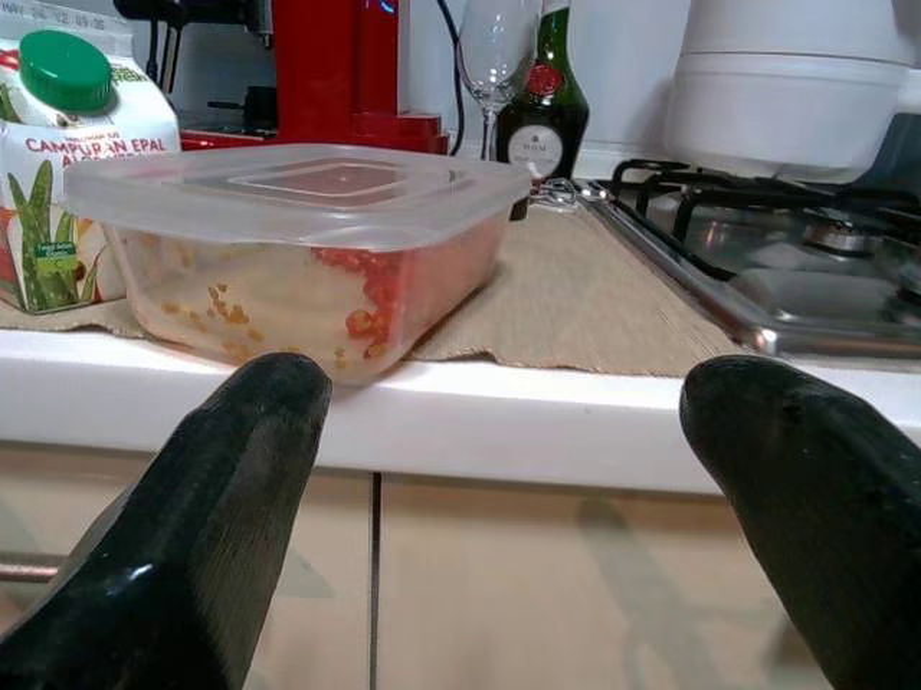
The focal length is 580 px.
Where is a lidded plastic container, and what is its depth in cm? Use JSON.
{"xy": [304, 245], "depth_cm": 16.5}
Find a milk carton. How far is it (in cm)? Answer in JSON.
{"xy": [65, 160], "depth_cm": 20.7}
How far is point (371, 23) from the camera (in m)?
0.486
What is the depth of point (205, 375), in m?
0.200
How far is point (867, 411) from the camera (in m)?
0.072
